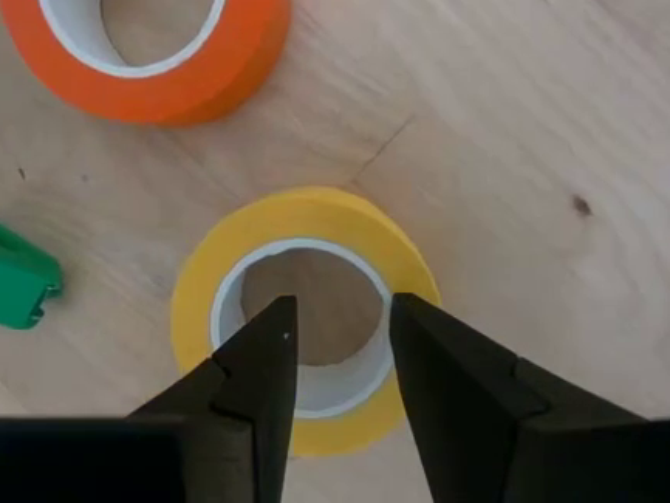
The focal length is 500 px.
Query: If the orange tape located at (147, 23) is the target, which direction of camera turn would worsen the aim, right or left?
Result: right
Query: In OpenGL-style texture coordinates with v = 0 at the bottom of the image, which has the greater v, the yellow tape located at (217, 280) or the orange tape located at (147, 23)?
Result: the orange tape
